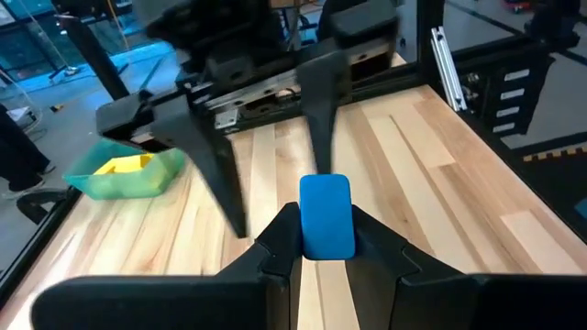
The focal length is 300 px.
The point at (321, 191) and the point at (7, 95): which one is nearer to the camera?
point at (321, 191)

The point at (43, 49) and the point at (572, 91): which one is nearer to the camera?
point at (572, 91)

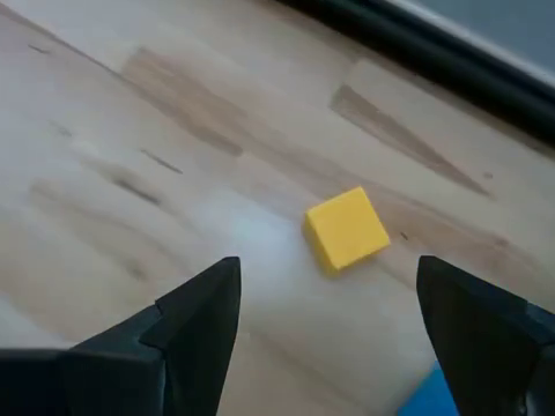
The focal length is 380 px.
The point at (281, 61) and the point at (305, 374): which one is nearer to the camera?
point at (305, 374)

The point at (21, 54) and the point at (457, 260): which one is nearer to the camera?
point at (457, 260)

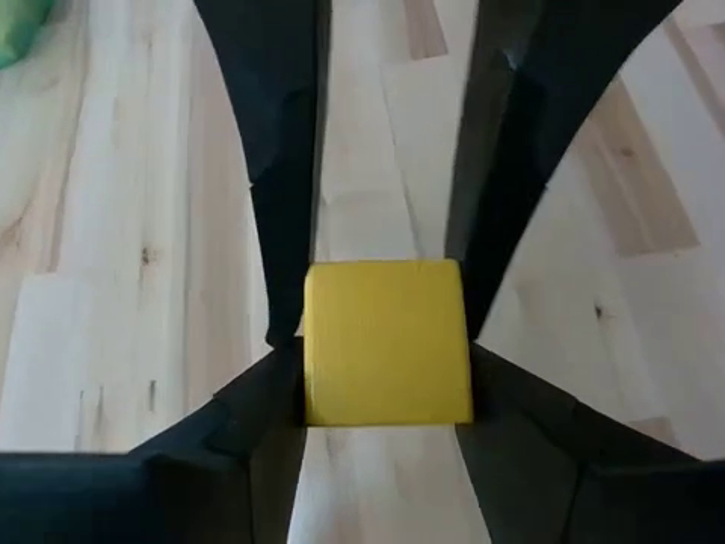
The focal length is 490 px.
The point at (130, 369) and the point at (553, 40): which one is nearer to the camera?
point at (553, 40)

The point at (556, 292) and the point at (157, 157): which one is nearer to the camera?
point at (556, 292)

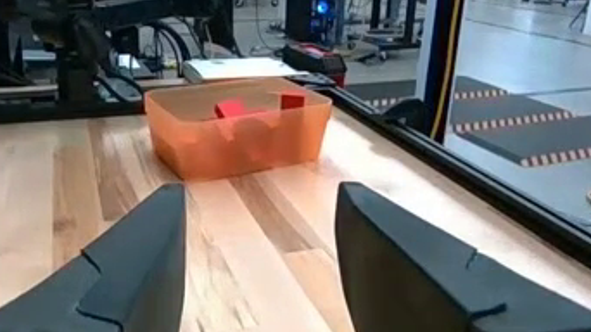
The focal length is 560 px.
The point at (130, 306) and the point at (253, 114): which one is nearer to the camera?
point at (130, 306)

The point at (301, 121) and the point at (313, 249): which one is nearer to the camera?
point at (313, 249)

